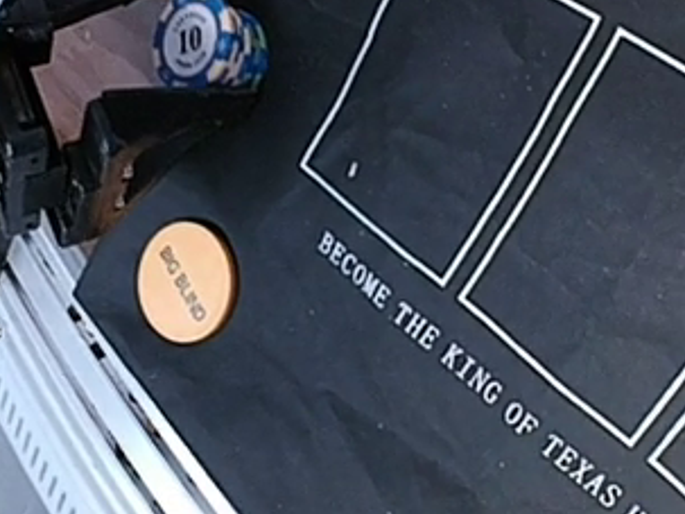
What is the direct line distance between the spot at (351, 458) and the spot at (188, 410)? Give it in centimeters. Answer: 8.3 cm
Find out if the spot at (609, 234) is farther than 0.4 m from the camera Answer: No
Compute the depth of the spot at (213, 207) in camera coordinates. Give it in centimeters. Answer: 30.4 cm
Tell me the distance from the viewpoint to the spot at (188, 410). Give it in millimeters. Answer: 313 mm
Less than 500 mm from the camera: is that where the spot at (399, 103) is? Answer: Yes
